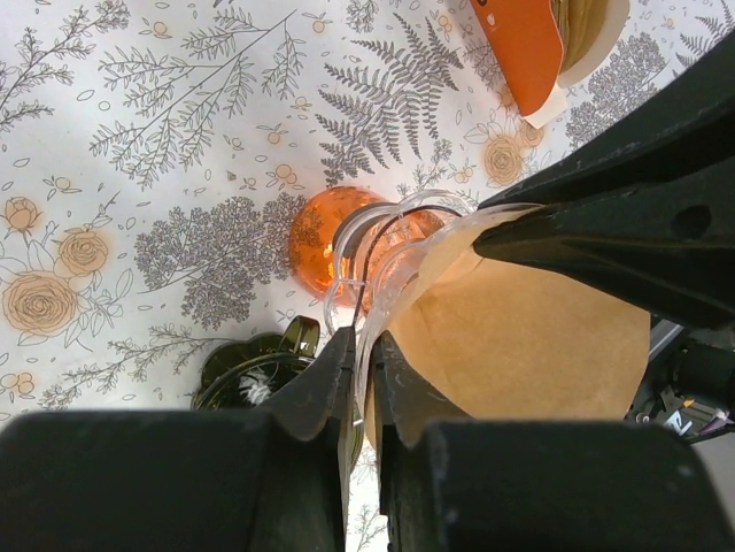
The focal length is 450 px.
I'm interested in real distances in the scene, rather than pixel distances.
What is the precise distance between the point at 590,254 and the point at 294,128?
0.249 meters

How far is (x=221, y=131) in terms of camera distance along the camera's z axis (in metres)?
0.308

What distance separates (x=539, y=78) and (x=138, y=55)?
28.5 cm

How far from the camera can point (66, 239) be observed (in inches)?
11.06

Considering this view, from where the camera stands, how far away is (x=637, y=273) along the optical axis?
0.129 m

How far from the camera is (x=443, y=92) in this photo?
1.206 feet

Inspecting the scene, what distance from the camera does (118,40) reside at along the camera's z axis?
0.280m

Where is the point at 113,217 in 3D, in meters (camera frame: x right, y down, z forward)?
(-0.167, -0.041, 0.289)

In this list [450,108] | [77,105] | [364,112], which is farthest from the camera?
[450,108]

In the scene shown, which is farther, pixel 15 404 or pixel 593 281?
pixel 15 404

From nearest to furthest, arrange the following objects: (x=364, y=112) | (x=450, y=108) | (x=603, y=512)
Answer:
(x=603, y=512), (x=364, y=112), (x=450, y=108)

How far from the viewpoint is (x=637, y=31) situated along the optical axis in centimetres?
43.9

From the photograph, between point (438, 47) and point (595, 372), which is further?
point (438, 47)

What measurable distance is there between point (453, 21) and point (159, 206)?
0.896 ft

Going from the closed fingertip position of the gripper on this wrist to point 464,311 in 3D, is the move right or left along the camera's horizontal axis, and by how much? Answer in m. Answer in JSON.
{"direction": "right", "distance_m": 0.037}

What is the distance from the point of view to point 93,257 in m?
0.288

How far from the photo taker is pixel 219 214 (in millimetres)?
313

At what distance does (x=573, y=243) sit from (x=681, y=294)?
0.038 m

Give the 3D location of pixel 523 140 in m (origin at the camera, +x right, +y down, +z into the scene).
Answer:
(0.139, -0.126, 0.402)

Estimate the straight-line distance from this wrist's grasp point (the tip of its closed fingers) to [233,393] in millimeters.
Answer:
140

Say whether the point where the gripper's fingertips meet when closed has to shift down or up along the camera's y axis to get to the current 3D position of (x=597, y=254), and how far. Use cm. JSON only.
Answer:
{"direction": "up", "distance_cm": 2.7}

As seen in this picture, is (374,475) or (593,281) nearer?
(593,281)

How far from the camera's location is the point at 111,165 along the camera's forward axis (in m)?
0.286

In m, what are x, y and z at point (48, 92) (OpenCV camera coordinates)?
(-0.195, -0.114, 0.269)

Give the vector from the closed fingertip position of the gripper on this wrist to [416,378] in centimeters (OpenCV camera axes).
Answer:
(1.2, 0.2, -5.1)

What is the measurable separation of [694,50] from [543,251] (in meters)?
0.495

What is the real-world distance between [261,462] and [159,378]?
0.306 m
